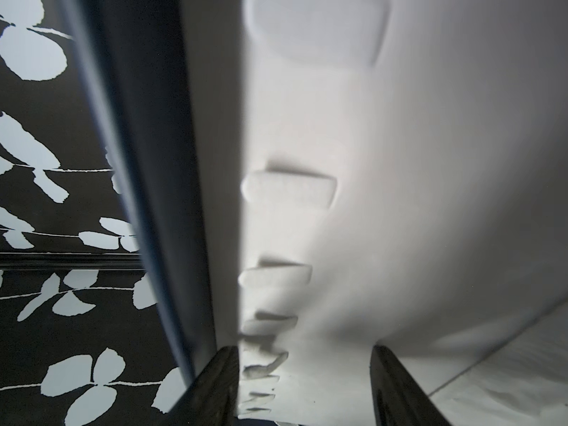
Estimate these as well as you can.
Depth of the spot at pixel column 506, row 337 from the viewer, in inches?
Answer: 3.0 inches
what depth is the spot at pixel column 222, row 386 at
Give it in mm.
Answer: 77 millimetres
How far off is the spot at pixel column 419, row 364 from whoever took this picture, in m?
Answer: 0.094 metres
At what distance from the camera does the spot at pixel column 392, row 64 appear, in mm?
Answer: 38 millimetres
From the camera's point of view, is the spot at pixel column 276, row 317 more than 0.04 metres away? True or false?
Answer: true
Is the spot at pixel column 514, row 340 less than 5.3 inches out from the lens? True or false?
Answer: true
